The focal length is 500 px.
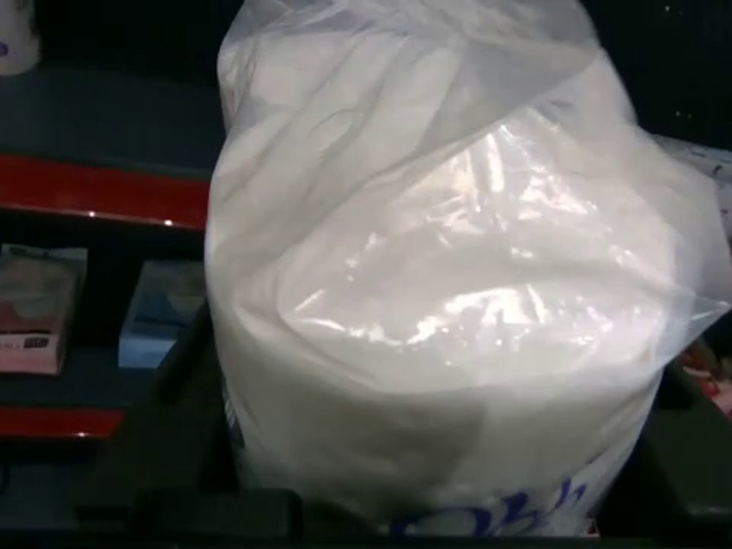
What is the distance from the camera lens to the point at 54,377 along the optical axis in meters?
0.680

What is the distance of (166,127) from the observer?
1.366 ft

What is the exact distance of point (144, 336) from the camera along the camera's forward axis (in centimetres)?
70.3

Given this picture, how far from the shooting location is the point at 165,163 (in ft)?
1.262

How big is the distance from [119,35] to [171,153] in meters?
0.185

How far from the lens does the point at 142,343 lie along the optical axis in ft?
2.294

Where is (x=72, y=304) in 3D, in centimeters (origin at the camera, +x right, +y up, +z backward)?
(-42.5, -4.3, -72.2)

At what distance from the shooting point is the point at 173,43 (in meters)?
0.496

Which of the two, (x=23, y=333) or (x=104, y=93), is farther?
(x=23, y=333)

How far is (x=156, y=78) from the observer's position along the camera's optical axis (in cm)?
46.0

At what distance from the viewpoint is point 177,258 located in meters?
0.809

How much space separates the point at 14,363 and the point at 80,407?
10.2 centimetres

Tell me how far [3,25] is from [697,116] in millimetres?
860

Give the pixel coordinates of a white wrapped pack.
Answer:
(443, 261)

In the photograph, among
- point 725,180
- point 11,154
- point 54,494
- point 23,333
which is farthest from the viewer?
point 54,494

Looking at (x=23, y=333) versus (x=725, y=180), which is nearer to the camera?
(x=725, y=180)

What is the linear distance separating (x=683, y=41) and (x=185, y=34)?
0.635 meters

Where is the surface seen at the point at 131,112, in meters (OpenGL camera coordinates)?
(-0.197, 0.137, -0.420)
